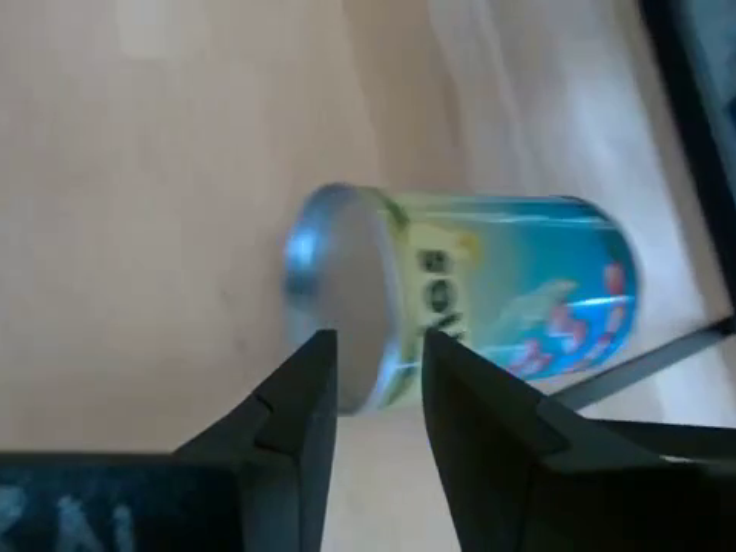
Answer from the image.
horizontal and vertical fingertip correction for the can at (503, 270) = 3.6 centimetres to the right / 1.0 centimetres up
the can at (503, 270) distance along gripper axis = 2.8 centimetres
